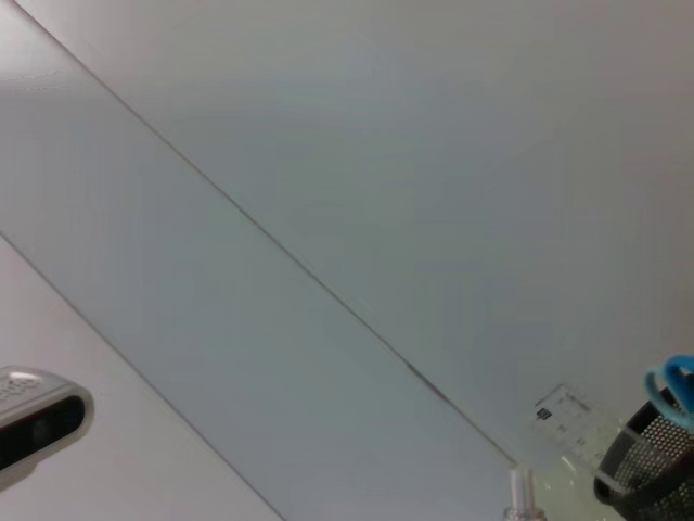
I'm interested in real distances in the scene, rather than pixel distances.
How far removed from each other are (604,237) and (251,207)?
1.096 ft

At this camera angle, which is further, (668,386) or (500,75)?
(500,75)

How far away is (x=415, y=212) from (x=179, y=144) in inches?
10.61

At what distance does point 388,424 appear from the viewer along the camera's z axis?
676 millimetres

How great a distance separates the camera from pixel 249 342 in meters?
0.75

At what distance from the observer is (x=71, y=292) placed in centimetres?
91.9

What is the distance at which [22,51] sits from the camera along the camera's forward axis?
29.05 inches

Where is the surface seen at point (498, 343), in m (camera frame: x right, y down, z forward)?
(0.121, 0.068, 0.553)

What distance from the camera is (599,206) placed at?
17.89 inches

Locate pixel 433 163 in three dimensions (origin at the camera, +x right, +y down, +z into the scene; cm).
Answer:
(6.1, -7.7, 51.0)

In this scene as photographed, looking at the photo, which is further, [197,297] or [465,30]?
[197,297]

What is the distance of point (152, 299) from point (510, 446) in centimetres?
46.4

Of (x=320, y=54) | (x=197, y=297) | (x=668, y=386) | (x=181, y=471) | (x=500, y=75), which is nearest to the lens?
(x=668, y=386)

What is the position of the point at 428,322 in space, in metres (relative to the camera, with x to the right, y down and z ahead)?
(0.066, 0.054, 0.584)

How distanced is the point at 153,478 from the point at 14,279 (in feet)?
1.12

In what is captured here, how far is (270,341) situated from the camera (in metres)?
0.72

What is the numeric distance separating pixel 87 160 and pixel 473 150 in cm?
48.2

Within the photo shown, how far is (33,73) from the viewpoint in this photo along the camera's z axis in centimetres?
74.5

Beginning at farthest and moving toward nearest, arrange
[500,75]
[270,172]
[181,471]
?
[181,471] → [270,172] → [500,75]

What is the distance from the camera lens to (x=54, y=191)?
0.83 m

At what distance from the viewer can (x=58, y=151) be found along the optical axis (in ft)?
2.58

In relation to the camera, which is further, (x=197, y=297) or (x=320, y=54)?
(x=197, y=297)

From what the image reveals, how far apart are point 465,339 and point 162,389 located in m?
0.50
